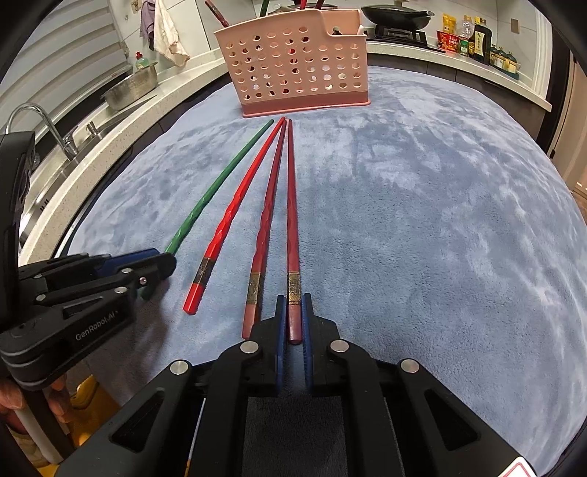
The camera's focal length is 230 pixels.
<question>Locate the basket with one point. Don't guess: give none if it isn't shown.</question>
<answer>(293,62)</answer>
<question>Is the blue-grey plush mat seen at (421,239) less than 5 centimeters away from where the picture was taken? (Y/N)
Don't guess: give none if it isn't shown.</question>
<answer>N</answer>
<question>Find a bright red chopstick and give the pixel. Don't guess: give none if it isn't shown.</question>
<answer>(234,205)</answer>
